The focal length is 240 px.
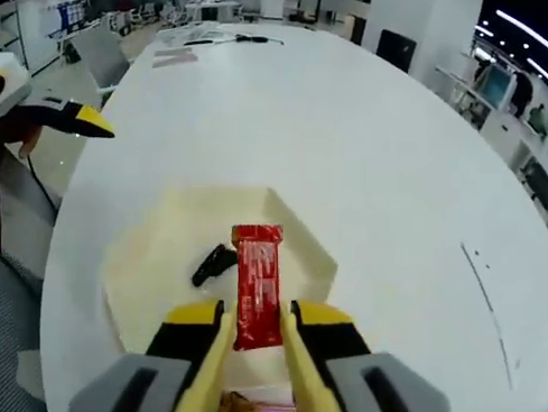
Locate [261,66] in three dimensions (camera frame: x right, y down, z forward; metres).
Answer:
(-0.031, -0.401, 0.598)

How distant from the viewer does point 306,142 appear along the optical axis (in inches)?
14.82

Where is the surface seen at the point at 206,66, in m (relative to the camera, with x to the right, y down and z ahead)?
(-0.189, -0.400, 0.574)

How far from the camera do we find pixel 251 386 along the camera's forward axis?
0.444ft

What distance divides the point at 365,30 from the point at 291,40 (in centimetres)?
241.0

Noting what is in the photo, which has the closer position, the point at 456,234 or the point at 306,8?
the point at 456,234

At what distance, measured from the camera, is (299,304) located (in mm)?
99

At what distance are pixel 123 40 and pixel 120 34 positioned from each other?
0.66 m

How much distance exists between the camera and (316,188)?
31.3 cm

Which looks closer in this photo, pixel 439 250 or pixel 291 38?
pixel 439 250

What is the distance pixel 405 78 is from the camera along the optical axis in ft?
2.67

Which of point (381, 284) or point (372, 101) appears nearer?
point (381, 284)

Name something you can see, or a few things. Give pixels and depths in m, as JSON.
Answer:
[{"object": "red snack packet", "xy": [256, 281], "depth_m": 0.144}, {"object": "cream hexagonal tray", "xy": [158, 259], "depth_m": 0.215}]

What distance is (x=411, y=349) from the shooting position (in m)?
0.19

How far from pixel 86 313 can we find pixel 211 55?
0.79 meters

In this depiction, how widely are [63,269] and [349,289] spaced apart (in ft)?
1.07

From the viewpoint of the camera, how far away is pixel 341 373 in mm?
52

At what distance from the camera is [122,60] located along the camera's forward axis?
1063 millimetres
